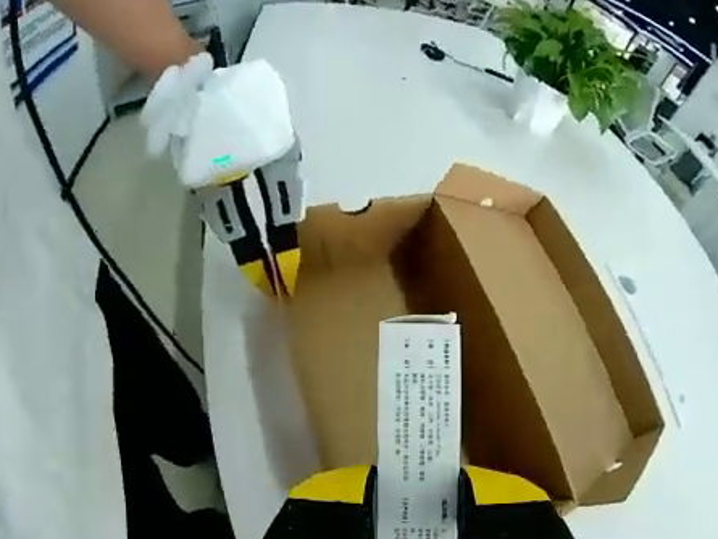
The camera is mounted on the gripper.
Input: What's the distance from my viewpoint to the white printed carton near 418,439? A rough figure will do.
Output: 0.10m.
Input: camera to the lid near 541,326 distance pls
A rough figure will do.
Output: 0.27m.
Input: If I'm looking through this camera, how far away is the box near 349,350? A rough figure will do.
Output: 0.31m.
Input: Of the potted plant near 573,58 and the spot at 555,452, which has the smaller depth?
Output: The spot at 555,452.
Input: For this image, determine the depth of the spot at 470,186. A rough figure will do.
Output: 0.32m.
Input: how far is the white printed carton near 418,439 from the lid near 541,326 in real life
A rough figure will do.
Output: 0.22m.
